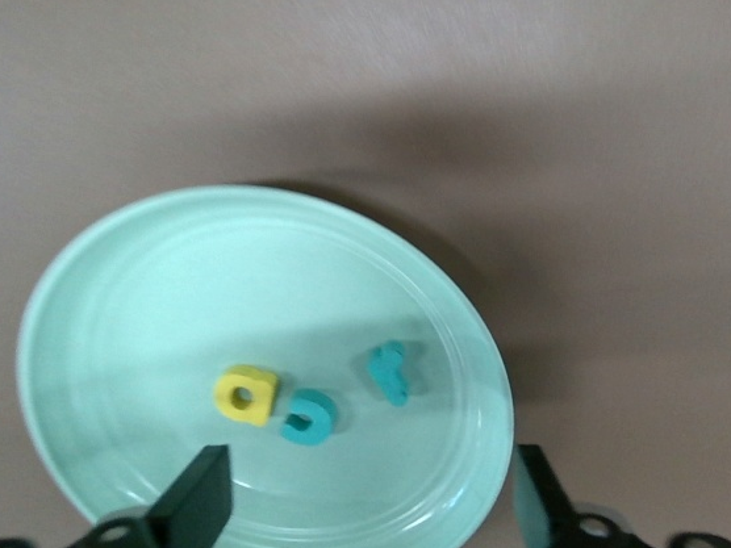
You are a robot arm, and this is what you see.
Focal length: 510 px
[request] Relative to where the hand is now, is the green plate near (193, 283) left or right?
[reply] Left!
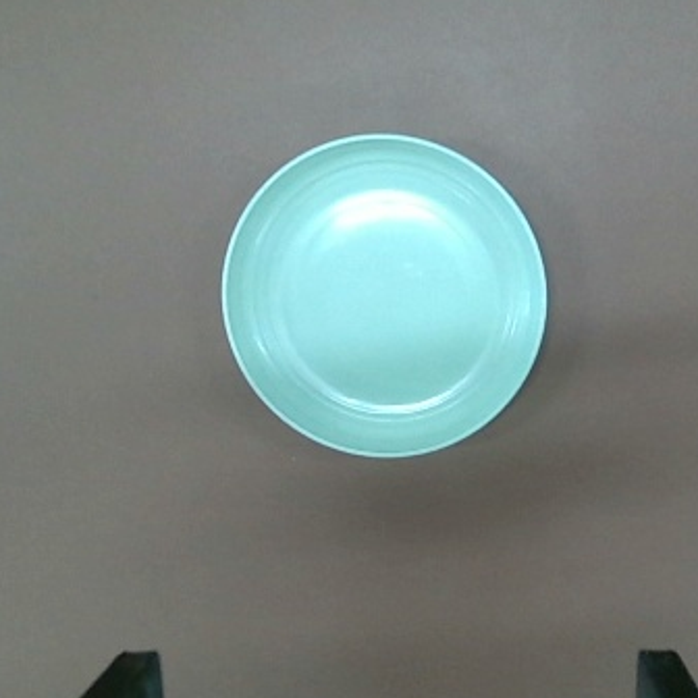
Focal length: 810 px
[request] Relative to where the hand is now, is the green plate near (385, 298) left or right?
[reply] Left!
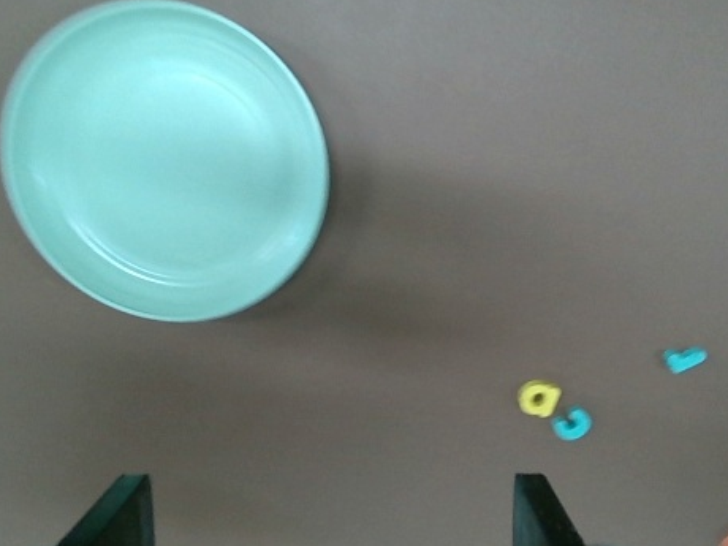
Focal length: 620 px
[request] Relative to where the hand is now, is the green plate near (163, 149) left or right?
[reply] Left!
